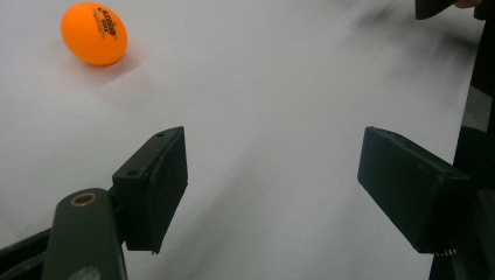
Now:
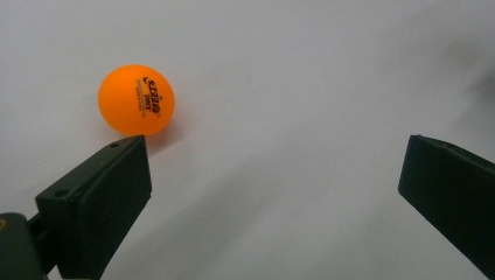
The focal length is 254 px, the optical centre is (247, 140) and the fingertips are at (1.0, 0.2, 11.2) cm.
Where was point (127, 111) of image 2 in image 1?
[89, 34]
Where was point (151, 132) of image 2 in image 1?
[111, 55]
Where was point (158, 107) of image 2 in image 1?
[114, 31]
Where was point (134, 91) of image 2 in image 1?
[93, 17]
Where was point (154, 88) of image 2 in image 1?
[108, 15]
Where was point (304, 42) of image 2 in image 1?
out of view
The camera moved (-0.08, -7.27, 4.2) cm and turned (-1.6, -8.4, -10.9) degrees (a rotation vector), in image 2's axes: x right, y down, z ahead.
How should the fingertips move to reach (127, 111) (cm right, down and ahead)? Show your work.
In image 1: (89, 34)
Lens distortion: small
Corrected for the turn = (89, 34) rotated by (1.6, 8.4, 10.9) degrees = (156, 10)
Disparity in y = 10 − 111 = -101 px
Pixels from centre = 10 − 140 = -130 px
Depth = (focal length × move down − pixels from centre × move ahead) / disparity = (254 × (-7.27) − (-130) × 4.2) / (-101) = (-1846.58 − (-546)) / (-101) = -1300.58 / (-101) = 12.9 cm
Right of the camera = (x − centre x) × depth / focal length = (127 − 247) × 12.9 / 254 = -6.1 cm
Down from the camera = (y − centre y) × depth / focal length = (111 − 140) × 12.9 / 254 = -1.5 cm
From the fingertips = (right, down, depth) − fingertips = (-6.1, -1.5, 12.9) − (1.0, 0.2, 11.2) = (-7.1, -1.7, 1.7) cm
Would closing now pinch that exact spot? no
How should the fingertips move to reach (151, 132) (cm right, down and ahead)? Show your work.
In image 1: (111, 55)
Lens distortion: small
Corrected for the turn = (111, 55) rotated by (1.6, 8.4, 10.9) degrees = (172, 33)
Disparity in y = 33 − 132 = -99 px
Pixels from centre = 33 − 140 = -107 px
Depth = (focal length × move down − pixels from centre × move ahead) / disparity = (254 × (-7.27) − (-107) × 4.2) / (-99) = (-1846.58 − (-449.4)) / (-99) = -1397.18 / (-99) = 14.1 cm
Right of the camera = (x − centre x) × depth / focal length = (151 − 247) × 14.1 / 254 = -5.3 cm
Down from the camera = (y − centre y) × depth / focal length = (132 − 140) × 14.1 / 254 = -0.4 cm
From the fingertips = (right, down, depth) − fingertips = (-5.3, -0.4, 14.1) − (1.0, 0.2, 11.2) = (-6.3, -0.6, 2.9) cm
Would closing now pinch that exact spot? no
